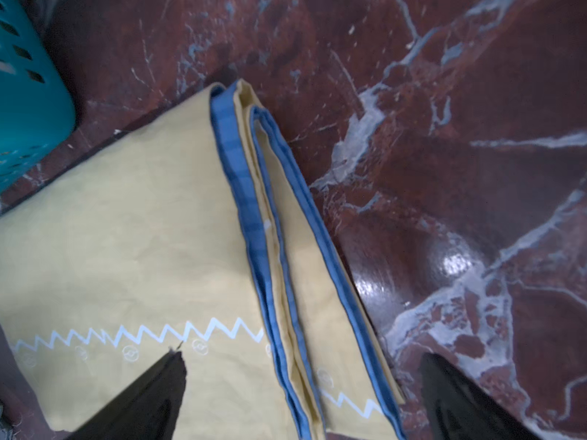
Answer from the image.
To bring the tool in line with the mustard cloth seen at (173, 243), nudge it left.
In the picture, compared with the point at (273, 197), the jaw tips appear lower.
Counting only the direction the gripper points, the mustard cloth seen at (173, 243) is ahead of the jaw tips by 5.0cm.
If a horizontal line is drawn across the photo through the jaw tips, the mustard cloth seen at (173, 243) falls above it.
